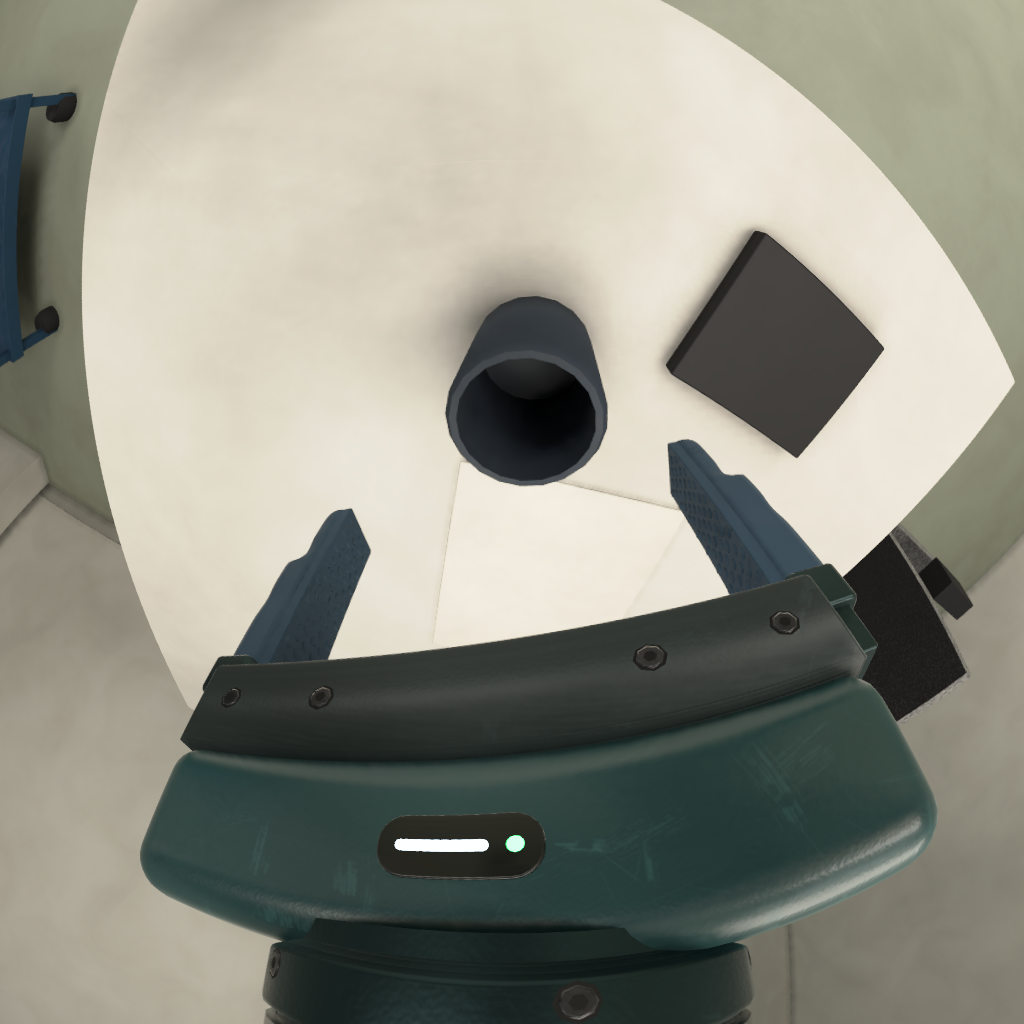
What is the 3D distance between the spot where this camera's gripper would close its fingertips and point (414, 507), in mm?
296

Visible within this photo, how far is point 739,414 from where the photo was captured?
32.0cm

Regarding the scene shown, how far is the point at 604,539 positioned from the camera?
1.438ft

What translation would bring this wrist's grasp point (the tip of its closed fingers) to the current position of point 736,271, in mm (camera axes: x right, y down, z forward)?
(157, -163, 101)

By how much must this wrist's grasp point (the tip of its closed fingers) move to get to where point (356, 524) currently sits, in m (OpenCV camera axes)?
(-0.055, 0.009, 0.002)

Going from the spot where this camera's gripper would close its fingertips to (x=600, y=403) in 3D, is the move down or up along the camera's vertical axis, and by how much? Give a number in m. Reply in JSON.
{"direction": "up", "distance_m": 0.052}

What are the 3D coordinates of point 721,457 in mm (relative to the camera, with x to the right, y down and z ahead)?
(187, -49, 369)

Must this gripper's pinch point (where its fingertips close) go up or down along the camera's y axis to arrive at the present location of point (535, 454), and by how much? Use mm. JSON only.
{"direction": "up", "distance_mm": 32}

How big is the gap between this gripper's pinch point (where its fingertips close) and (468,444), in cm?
11.1

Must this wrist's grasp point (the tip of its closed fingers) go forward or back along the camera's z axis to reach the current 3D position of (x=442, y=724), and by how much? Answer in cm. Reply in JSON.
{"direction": "back", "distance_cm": 9.8}

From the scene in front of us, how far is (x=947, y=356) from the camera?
26.4 centimetres

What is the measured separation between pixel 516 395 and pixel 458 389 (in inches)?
4.92

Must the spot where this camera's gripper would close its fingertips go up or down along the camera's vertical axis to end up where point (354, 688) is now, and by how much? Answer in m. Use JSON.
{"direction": "down", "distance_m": 0.032}

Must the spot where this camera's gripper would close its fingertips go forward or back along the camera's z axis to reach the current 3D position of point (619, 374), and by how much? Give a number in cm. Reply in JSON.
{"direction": "forward", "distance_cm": 17.8}

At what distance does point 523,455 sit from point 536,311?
0.303ft

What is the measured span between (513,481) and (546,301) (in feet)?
0.438

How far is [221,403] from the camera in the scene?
0.366 metres

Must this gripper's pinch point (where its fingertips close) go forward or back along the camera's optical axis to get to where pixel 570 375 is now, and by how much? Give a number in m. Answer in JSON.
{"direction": "forward", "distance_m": 0.177}

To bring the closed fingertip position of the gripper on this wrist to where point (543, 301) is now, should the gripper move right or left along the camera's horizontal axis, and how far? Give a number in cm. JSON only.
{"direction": "right", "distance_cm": 2.3}

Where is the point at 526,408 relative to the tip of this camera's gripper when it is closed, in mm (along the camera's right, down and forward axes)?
(12, -74, 181)
